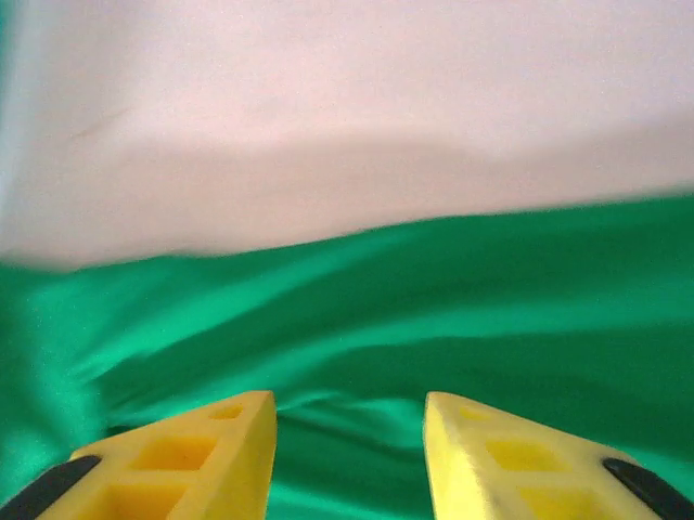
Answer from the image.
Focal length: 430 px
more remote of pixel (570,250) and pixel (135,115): pixel (135,115)
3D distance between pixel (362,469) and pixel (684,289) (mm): 146
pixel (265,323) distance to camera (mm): 223
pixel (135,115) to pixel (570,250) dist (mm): 288
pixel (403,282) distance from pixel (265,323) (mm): 79
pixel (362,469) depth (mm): 193
